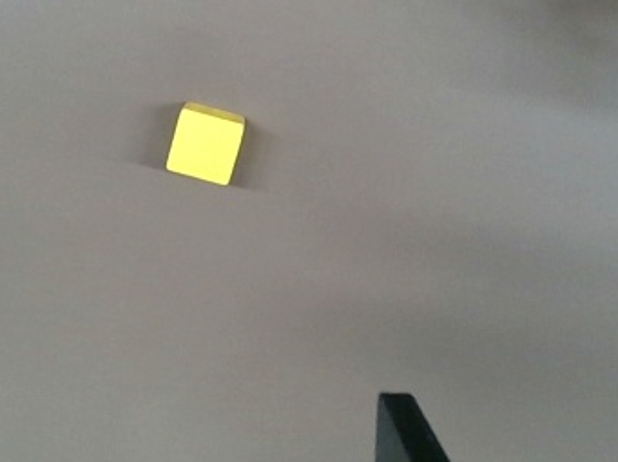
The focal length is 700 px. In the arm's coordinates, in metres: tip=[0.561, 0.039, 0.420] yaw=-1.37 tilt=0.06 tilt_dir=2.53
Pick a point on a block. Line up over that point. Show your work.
Block: pixel (203, 144)
Where the gripper would land: (227, 154)
Error right in the image ≈ -0.018 m
Error up in the image ≈ 0.009 m
Image right, in the arm's axes = (cos(yaw), sin(yaw)) = (cos(-1.37), sin(-1.37)) = (0.199, -0.980)
Image up, in the arm's axes = (-sin(yaw), cos(yaw)) = (0.980, 0.199)
Move = error right × image right + error up × image up = -0.018 × (0.199, -0.980) + 0.009 × (0.980, 0.199) = (0.005, 0.019) m
New position = tip + move = (0.561, 0.039) + (0.005, 0.019) = (0.566, 0.058) m
Distance to move = √(0.005² + 0.019²) = 0.01965 m
Lined up before moving (within 0.02 m)? 0.01965 < 0.02, so yes
